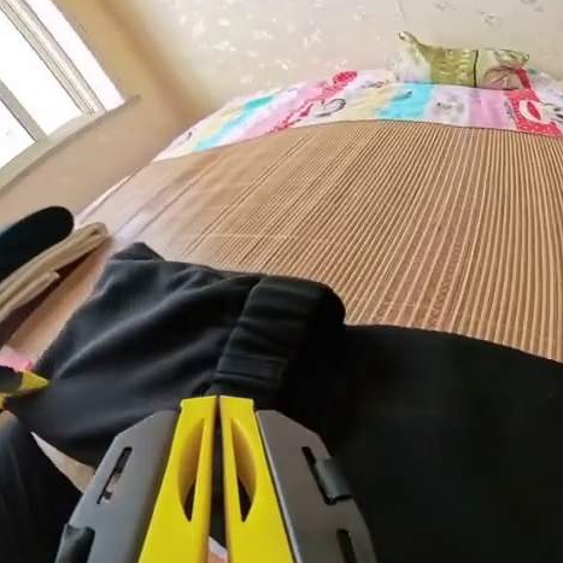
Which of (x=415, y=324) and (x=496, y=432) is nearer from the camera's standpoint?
(x=496, y=432)

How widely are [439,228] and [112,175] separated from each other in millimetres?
1888

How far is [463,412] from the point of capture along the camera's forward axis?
0.787 ft

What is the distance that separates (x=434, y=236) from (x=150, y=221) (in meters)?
0.67

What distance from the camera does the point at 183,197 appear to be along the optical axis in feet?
2.93

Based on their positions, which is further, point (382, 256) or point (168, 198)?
point (168, 198)

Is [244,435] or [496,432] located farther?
[496,432]

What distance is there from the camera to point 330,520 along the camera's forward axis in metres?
0.07

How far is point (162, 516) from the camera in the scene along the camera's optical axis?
0.193 ft

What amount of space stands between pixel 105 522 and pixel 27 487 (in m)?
0.49

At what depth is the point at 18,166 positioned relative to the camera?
1.50m

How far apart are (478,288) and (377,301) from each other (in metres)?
0.12

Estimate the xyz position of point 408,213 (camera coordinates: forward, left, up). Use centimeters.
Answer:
(51.5, -18.9, 10.9)

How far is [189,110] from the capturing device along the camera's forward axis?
7.196 ft

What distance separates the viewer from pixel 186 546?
53 mm

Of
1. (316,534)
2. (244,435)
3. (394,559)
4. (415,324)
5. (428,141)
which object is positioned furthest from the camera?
(428,141)

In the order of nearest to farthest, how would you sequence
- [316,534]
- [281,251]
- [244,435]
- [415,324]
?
[316,534], [244,435], [415,324], [281,251]

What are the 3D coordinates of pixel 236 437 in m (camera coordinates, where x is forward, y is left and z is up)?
(0.096, 0.013, -0.047)

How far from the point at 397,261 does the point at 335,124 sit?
2.260ft

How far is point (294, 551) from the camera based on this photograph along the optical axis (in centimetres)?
5.6

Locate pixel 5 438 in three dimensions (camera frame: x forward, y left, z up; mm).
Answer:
(398, 463, -230)

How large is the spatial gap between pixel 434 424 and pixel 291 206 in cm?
46.8

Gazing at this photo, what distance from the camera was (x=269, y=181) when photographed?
2.485 feet
